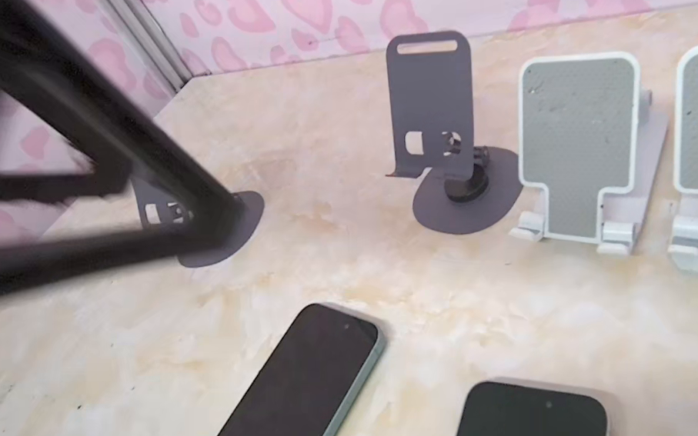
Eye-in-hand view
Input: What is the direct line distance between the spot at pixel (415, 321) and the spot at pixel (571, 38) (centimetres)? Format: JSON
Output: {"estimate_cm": 28.6}
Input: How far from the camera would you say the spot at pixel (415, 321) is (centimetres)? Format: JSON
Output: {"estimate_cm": 31.8}
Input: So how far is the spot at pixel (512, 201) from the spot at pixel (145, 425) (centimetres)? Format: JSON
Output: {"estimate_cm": 28.5}
